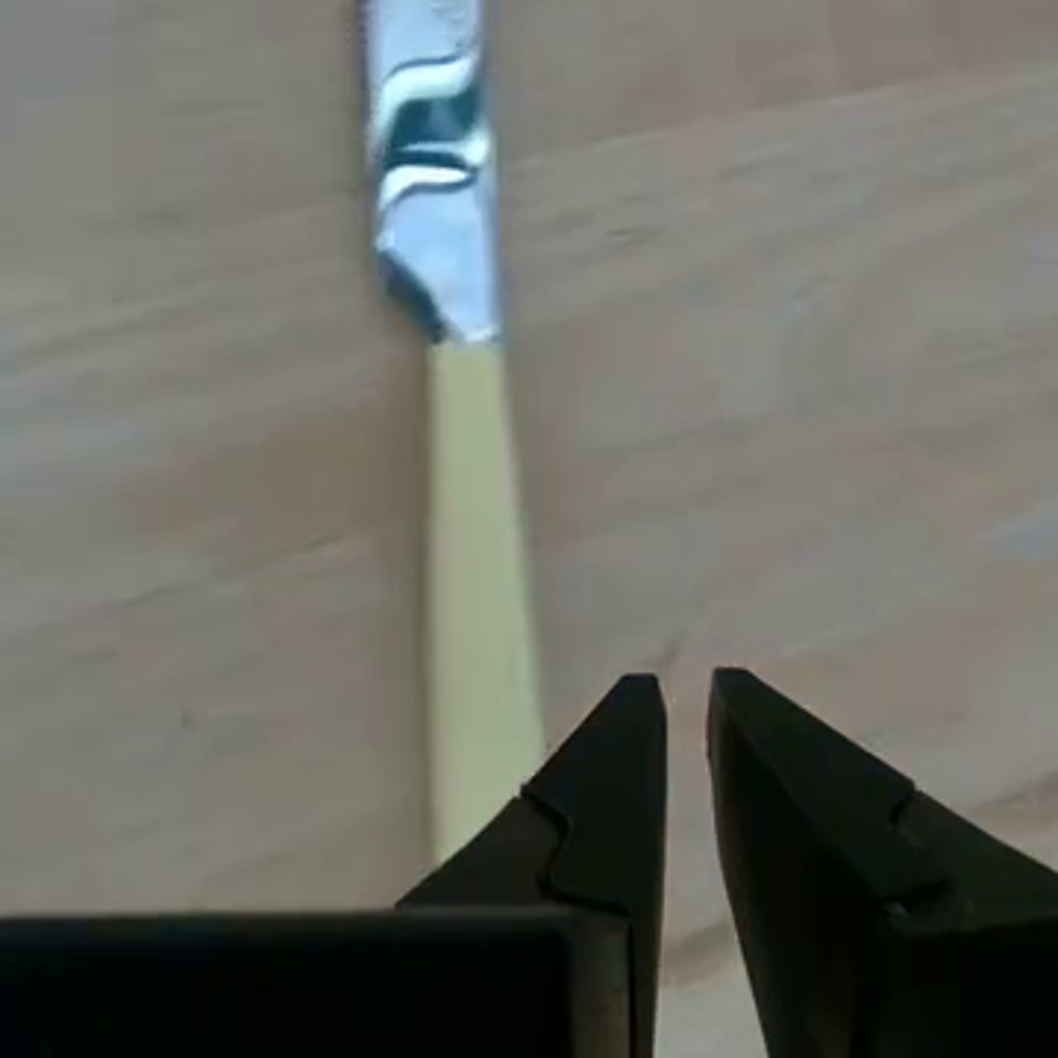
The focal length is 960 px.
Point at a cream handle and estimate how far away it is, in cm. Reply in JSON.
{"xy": [480, 630], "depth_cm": 14.6}
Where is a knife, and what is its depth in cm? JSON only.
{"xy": [427, 121], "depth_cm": 12.8}
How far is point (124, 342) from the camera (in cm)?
12.2
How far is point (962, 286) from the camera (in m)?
0.17
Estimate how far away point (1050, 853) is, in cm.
21.2
